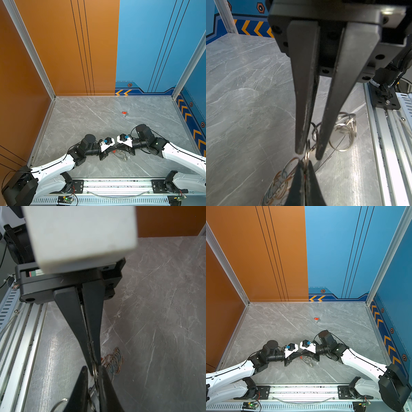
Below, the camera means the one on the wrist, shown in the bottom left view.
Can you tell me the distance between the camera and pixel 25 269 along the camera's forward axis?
0.090m

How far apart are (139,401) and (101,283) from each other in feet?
0.725

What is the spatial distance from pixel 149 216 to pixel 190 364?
0.575 metres

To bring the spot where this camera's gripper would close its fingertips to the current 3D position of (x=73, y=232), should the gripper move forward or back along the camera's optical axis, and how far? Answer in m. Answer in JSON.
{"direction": "back", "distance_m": 0.055}

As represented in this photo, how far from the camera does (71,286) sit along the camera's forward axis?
0.319 ft

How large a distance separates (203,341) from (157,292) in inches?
6.07

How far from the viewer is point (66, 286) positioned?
3.76 inches

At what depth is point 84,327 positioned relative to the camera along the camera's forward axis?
0.338 ft

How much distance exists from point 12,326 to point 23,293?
0.258 m

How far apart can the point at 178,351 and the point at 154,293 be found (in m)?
0.160

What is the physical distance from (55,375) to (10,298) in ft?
0.839

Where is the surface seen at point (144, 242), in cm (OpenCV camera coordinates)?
(18.2, -27.9, 52.9)

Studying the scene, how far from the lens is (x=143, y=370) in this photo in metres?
0.247

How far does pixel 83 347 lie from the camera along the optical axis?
105 mm

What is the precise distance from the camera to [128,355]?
261 millimetres

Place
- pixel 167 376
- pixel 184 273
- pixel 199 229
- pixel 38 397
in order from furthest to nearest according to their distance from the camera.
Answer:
pixel 199 229, pixel 184 273, pixel 167 376, pixel 38 397

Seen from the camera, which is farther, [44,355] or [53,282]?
[44,355]

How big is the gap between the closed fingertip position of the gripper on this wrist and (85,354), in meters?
0.016

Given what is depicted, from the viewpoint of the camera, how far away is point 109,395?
0.216 ft

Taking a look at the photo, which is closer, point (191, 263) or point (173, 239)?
point (191, 263)

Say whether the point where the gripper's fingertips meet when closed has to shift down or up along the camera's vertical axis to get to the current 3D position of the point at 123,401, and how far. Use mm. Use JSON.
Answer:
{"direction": "down", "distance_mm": 107}

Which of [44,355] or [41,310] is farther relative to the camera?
[41,310]

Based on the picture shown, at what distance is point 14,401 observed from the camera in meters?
0.203

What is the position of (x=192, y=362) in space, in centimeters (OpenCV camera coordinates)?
(18.6, 10.3, 26.5)

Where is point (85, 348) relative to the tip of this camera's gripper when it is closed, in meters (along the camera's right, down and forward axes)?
(-0.007, -0.014, 0.010)

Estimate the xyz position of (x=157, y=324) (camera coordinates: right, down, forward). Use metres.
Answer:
(0.136, 0.035, 0.308)

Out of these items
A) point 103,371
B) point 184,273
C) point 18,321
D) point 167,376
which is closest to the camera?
point 103,371
